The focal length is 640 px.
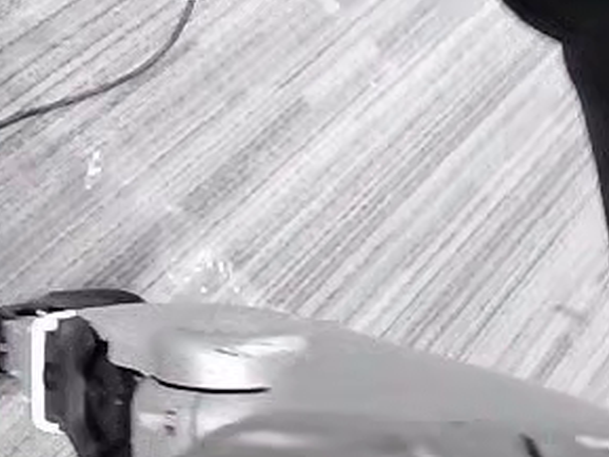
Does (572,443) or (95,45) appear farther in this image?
(95,45)

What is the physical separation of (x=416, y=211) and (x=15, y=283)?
416 millimetres

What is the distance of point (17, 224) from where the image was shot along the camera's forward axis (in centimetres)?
57.6

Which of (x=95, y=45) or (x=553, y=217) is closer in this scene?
(x=95, y=45)

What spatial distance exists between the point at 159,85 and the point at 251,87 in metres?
0.099

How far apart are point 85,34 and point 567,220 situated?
0.587m

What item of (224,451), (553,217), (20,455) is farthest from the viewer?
(553,217)

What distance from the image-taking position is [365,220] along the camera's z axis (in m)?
0.692

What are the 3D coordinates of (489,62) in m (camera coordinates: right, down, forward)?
(0.224, -0.202, 0.768)

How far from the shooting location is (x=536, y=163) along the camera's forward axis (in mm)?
775

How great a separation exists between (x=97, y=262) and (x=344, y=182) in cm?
26.7

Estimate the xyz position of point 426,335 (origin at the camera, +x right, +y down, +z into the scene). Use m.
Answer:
(0.128, 0.110, 0.707)

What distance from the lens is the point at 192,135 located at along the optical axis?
2.081 ft

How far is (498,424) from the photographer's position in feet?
0.584

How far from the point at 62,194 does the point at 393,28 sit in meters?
0.414

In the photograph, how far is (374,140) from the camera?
0.705 m

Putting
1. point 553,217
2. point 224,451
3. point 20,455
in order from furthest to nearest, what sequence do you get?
1. point 553,217
2. point 20,455
3. point 224,451

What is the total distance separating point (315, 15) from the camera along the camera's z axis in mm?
695

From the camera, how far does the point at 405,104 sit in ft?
2.373

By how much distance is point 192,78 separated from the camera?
2.097 ft

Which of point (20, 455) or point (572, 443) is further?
point (20, 455)

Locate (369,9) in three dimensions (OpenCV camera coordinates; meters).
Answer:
(0.077, -0.255, 0.720)

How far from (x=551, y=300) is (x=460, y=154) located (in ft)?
0.635
